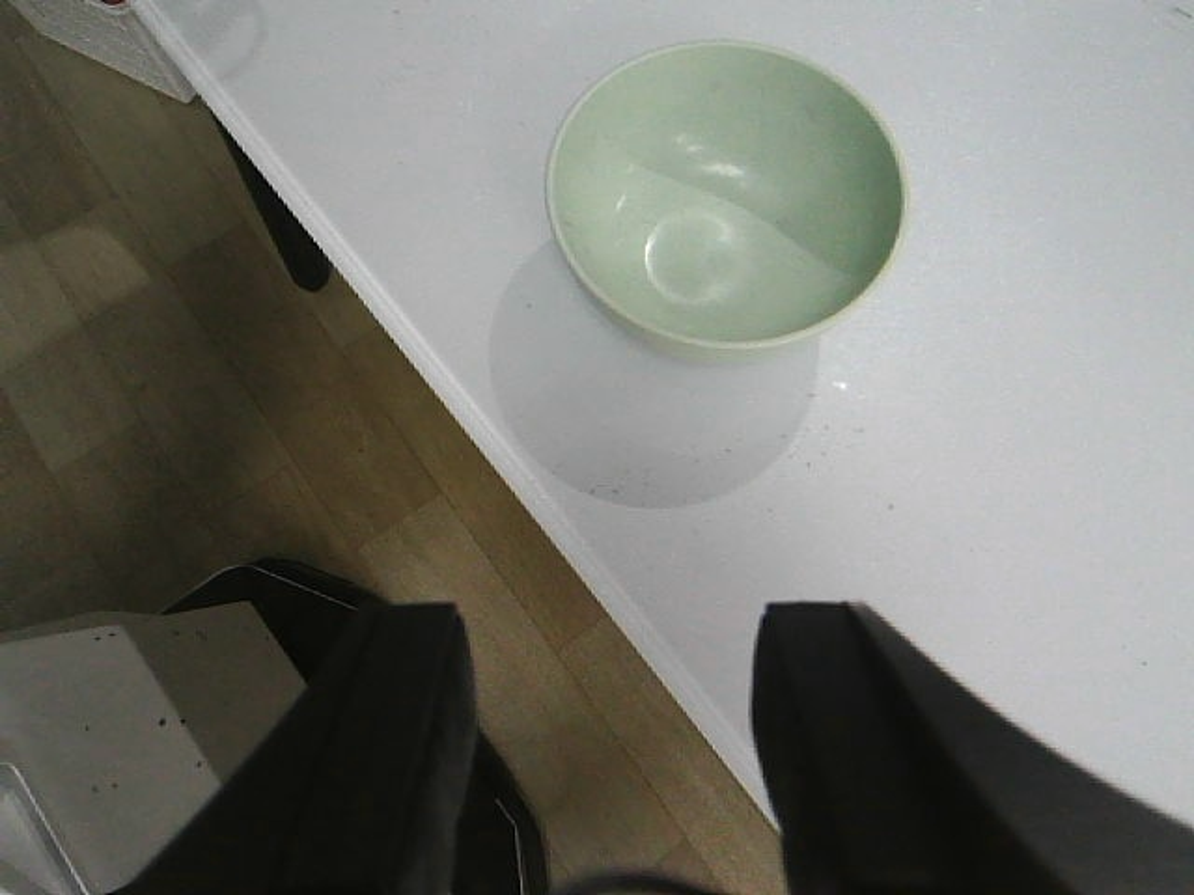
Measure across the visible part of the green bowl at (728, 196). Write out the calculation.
Real span ≈ 13.1 cm
Opposite edges: (547, 196), (902, 196)
Span in pixels = 902 - 547 = 355 px
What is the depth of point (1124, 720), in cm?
34.0
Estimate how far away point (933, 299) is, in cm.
39.8
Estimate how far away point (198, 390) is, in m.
1.233
